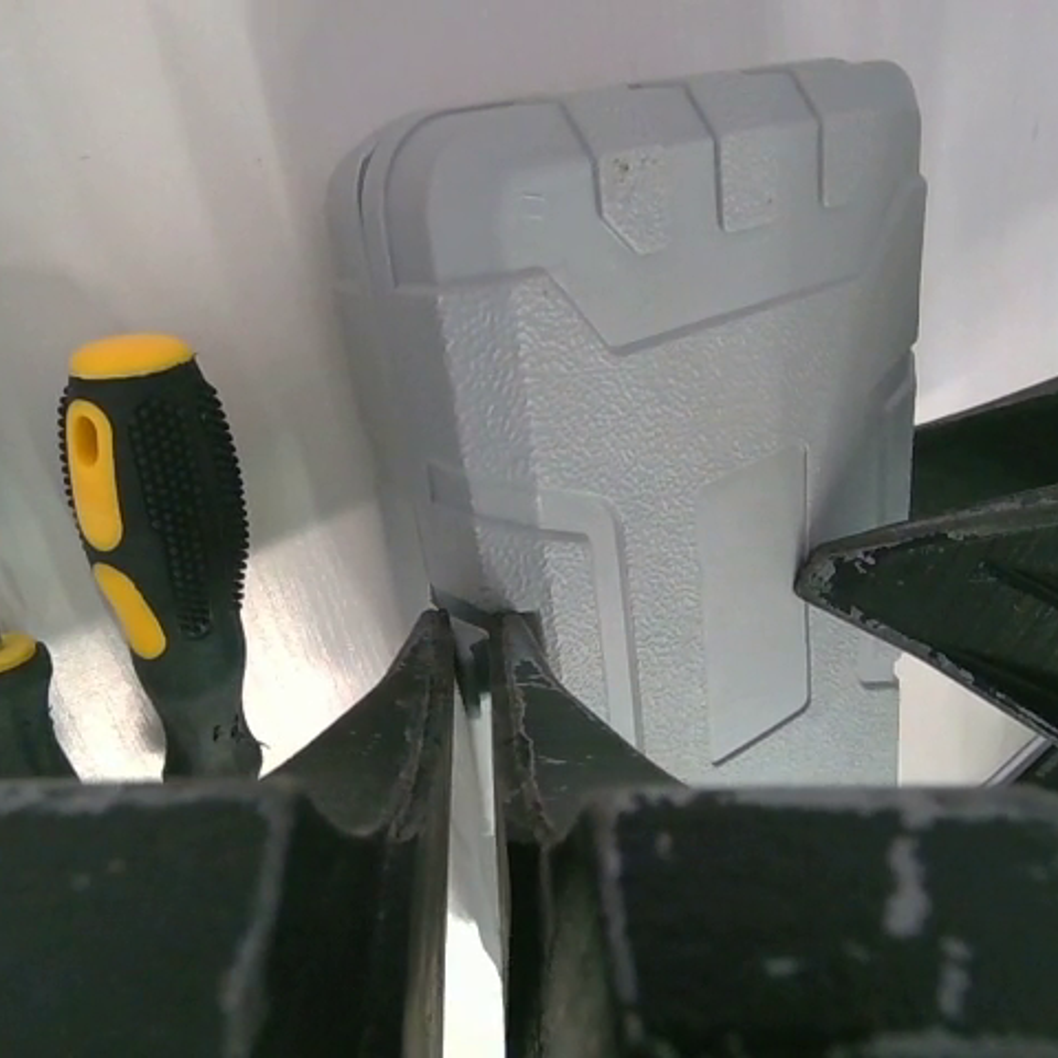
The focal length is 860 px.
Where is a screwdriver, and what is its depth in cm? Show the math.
Pixel: (153, 474)
Endpoints: (93, 569), (246, 548)
Apparent span = √((246 − 93)² + (569 − 548)²) = 154 px
Real span ≈ 2.3 cm
Distance from the camera = focal length × real span ÷ apparent span = 860 × 2.3 ÷ 154 = 12.8 cm
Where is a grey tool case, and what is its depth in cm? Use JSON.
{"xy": [627, 303], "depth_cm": 13.5}
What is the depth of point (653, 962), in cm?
3.4
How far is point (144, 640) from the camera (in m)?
0.137
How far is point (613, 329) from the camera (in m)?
0.136
